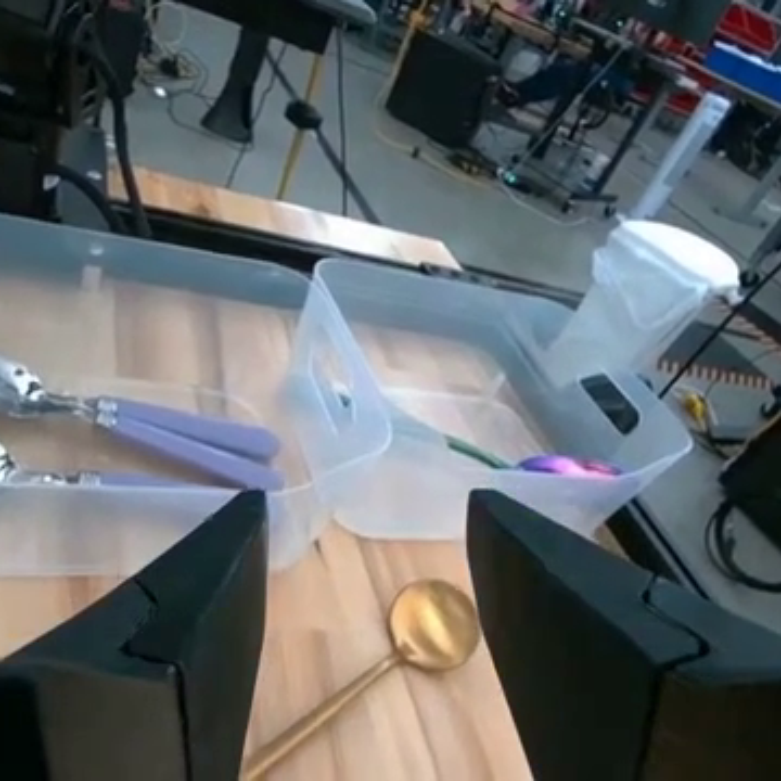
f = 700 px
(1) need to line the fingers up with the gold spoon @ (434, 628), which way, left or right?
[1] right
[2] left
Solution: 1
(2) Identify whether the end effector should move up or down in the wrist image to point at the gold spoon @ (434, 628).
[1] up
[2] down
Solution: 2
(3) Robot self-check: advance 20 cm in gripper direction; still short of the gold spoon @ (434, 628)?
[1] No
[2] Yes
Solution: 1
